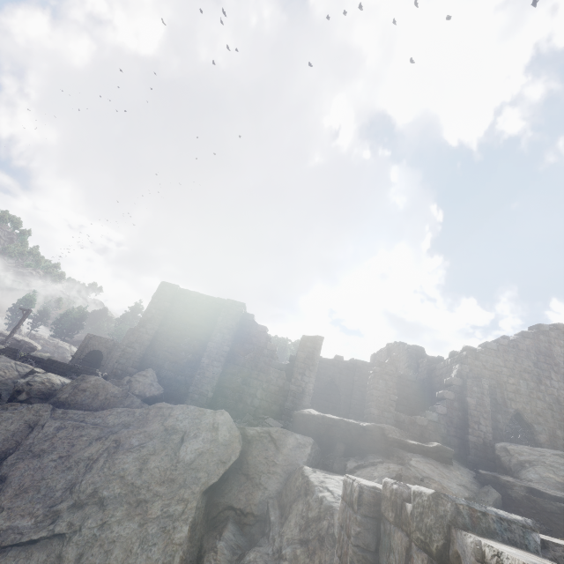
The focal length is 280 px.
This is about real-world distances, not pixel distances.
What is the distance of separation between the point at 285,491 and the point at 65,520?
6.67 m

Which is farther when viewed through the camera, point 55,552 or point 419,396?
point 419,396

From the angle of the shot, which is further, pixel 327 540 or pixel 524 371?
pixel 524 371

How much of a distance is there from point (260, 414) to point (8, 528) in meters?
10.0

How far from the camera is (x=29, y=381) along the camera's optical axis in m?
13.9

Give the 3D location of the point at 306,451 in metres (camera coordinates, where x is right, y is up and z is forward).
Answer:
(0.92, -6.43, 10.69)

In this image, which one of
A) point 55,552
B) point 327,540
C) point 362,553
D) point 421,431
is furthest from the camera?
point 421,431

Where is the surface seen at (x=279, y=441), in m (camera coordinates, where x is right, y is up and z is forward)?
(-0.09, -6.20, 11.00)

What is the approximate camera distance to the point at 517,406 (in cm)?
1644

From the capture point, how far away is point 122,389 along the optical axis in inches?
537

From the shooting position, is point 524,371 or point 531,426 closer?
point 531,426

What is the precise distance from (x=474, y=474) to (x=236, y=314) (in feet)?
47.2

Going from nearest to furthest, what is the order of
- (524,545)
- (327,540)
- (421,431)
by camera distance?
(524,545) < (327,540) < (421,431)

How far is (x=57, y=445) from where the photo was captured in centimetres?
1059

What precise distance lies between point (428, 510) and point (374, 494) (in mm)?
1714

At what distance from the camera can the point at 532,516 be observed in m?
10.3

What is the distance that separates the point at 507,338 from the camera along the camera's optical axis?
725 inches

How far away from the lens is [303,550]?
6.78 m

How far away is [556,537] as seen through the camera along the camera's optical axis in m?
9.55

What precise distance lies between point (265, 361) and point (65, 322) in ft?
248

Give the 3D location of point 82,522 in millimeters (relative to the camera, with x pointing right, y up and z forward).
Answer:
(-5994, -7212, 8469)

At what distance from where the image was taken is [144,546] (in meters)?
7.80

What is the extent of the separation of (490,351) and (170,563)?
63.9ft
